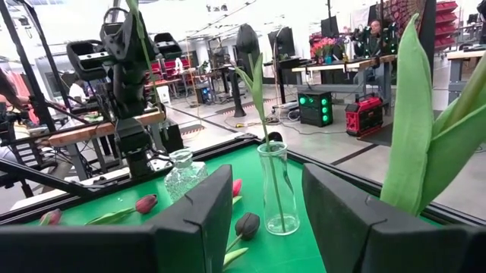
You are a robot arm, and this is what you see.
> What's the minimum gripper opening that fits around the near-black artificial tulip near x=247, y=226? Use centimetres.
3.2 centimetres
